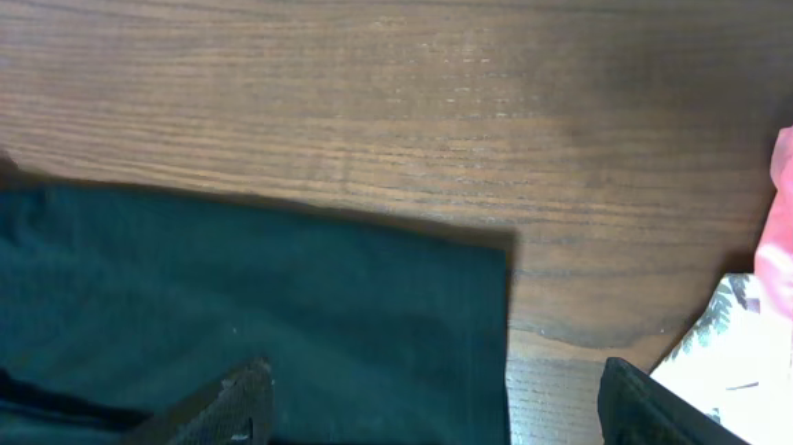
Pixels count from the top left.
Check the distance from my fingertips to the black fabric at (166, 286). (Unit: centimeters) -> 27.0 cm
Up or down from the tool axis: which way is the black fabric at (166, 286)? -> down
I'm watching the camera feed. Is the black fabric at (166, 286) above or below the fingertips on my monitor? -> above
